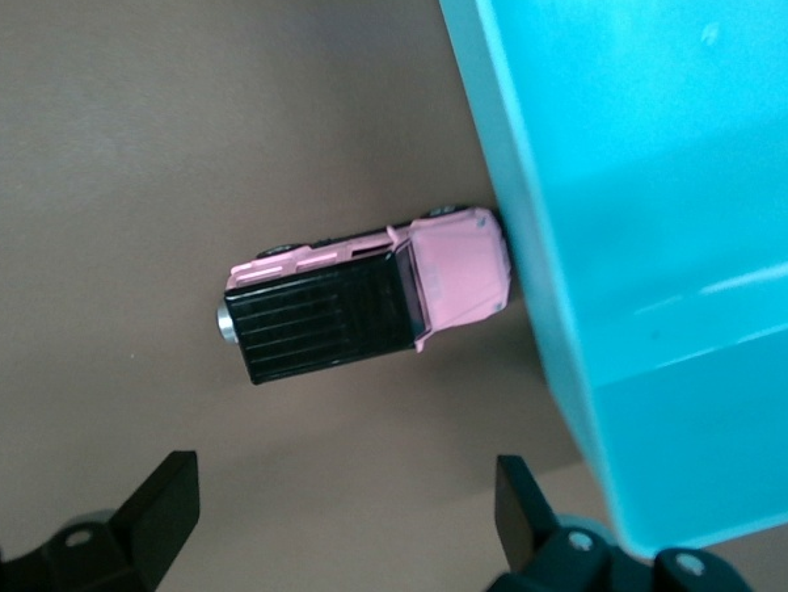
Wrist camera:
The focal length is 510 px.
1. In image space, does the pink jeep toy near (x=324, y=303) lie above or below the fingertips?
Above
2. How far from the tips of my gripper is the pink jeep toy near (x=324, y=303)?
2.5 inches
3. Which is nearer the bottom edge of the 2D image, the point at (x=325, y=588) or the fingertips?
The point at (x=325, y=588)
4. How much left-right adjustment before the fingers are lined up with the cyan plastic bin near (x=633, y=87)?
Right 4.9 inches
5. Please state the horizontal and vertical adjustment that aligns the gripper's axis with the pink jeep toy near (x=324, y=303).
Left 0.5 inches, then up 1.8 inches
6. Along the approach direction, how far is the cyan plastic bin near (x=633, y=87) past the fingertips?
3.1 inches
